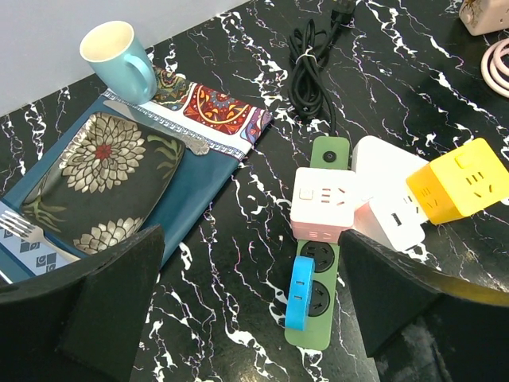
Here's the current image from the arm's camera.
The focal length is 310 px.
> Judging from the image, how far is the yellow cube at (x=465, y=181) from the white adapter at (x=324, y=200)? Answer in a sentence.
The actual distance between the yellow cube at (x=465, y=181) and the white adapter at (x=324, y=200) is close to 12.9 cm.
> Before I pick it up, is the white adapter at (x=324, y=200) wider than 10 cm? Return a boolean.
false
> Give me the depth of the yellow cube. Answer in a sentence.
The yellow cube has a depth from the camera of 28.2 cm.
